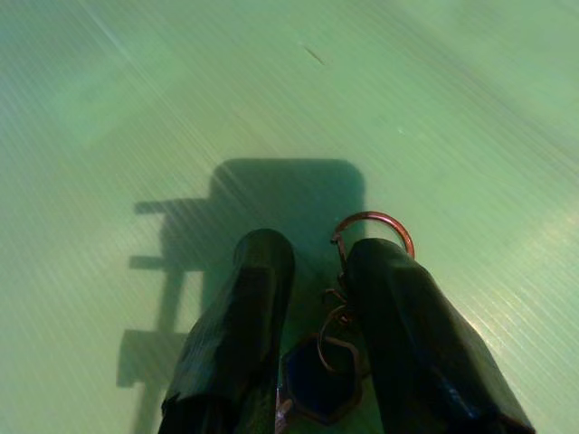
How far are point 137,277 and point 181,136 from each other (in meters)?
0.05

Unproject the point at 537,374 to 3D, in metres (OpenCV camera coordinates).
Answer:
(0.067, 0.042, 0.099)

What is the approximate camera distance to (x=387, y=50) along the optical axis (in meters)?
0.12

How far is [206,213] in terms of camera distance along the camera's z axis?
0.399 feet

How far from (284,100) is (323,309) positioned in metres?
0.07

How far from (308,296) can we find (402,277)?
0.04 metres

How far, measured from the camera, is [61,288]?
0.396 feet

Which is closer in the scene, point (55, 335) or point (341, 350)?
point (341, 350)

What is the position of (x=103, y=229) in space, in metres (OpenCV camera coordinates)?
(-0.067, 0.002, 0.124)

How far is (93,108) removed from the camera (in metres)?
0.14

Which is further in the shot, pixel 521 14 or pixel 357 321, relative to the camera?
pixel 521 14

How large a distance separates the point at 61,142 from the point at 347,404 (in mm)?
135

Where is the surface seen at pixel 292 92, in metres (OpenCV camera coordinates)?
(-0.001, -0.047, 0.127)

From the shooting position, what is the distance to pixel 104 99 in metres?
0.14

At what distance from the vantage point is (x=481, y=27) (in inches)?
4.89

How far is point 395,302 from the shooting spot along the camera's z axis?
0.231 feet

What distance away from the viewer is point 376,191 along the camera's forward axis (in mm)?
116

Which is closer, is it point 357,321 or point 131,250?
point 357,321

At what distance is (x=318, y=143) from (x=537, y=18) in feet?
0.29

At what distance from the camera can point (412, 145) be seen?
11.8cm
